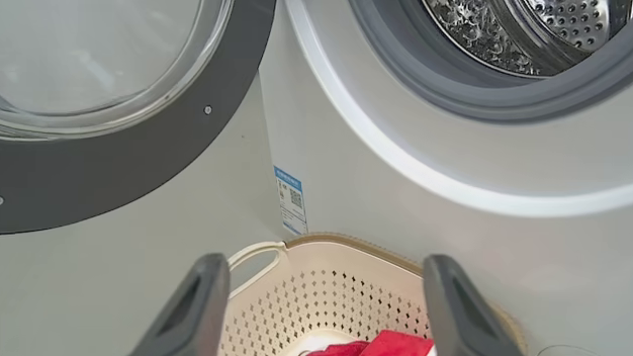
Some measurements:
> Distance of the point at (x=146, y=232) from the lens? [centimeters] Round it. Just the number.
84
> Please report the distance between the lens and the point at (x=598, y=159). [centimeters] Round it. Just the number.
37
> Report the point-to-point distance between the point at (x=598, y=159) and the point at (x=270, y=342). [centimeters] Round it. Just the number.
37
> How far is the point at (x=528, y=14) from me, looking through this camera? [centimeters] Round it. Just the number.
62
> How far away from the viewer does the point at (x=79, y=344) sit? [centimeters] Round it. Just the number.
62
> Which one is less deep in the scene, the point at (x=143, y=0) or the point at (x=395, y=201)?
point at (x=143, y=0)
